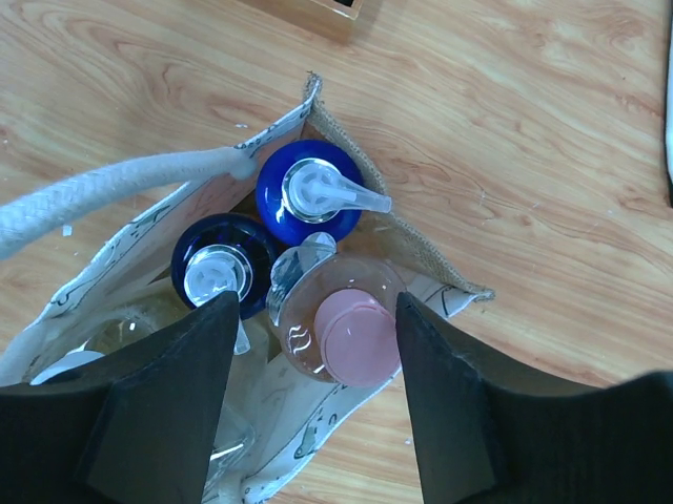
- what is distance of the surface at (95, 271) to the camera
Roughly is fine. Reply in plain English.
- About 18 centimeters from the camera.
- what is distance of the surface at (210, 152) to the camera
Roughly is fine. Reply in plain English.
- About 15 centimeters from the camera.
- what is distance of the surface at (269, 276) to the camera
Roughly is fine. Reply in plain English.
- About 20 centimeters from the camera.
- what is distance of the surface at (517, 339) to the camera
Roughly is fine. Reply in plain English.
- About 37 centimeters from the camera.
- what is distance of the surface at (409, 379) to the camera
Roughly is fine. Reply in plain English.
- About 12 centimeters from the camera.
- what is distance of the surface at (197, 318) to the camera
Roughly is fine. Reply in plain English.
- About 11 centimeters from the camera.
